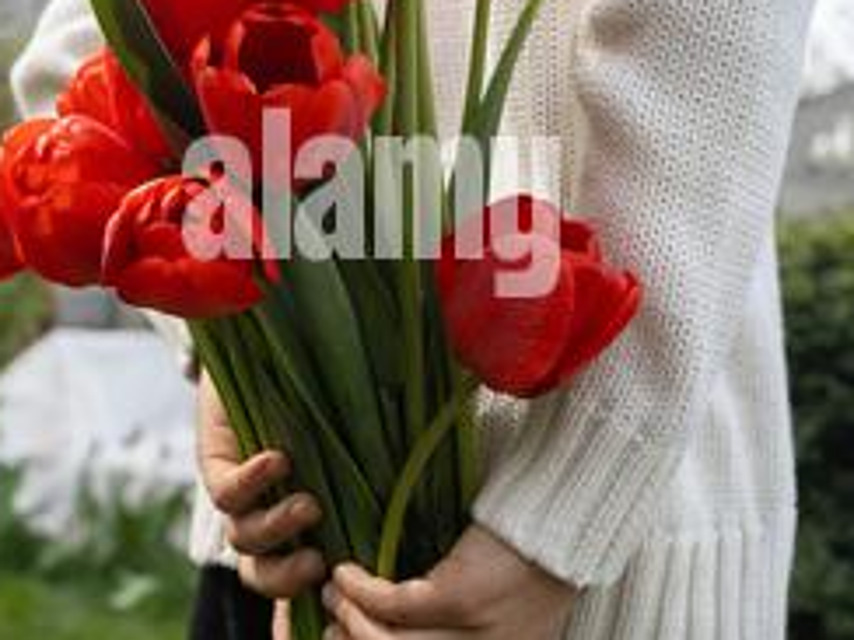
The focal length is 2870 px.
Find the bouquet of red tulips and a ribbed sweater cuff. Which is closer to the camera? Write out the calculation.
Bouquet of red tulips: pixel (320, 99), depth ~ 110.2 cm
Ribbed sweater cuff: pixel (575, 494), depth ~ 124.4 cm
Compare the depths: 110.2 < 124.4
Closer to the camera: bouquet of red tulips
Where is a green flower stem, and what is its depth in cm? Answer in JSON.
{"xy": [306, 627], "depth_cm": 125.3}
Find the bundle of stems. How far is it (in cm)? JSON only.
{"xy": [393, 519], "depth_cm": 119.7}
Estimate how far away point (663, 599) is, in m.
1.38
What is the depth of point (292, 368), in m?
1.17
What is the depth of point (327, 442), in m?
1.19
